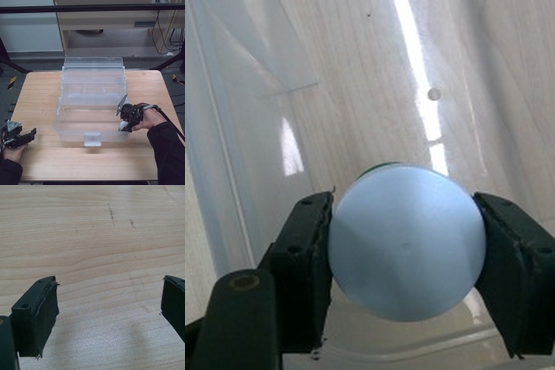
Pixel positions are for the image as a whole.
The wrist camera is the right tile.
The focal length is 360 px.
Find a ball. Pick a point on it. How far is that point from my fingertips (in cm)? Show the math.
Where the fingertips would meet: at (399, 219), depth ≈ 11.2 cm
Ball: at (405, 242), depth ≈ 8.7 cm
Forward = object depth - fingertip depth = 8.7 - 11.2 = -2.5 cm
Right of the fingertips ≈ -0.1 cm
Down from the fingertips ≈ 0.4 cm
Total distance = sqrt(forward^2 + right^2 + down^2) = sqrt((-2.5)^2 + (-0.1)^2 + 0.4^2) = 2.5 cm
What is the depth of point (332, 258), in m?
0.09
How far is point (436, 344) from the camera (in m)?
0.18
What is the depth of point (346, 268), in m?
0.09
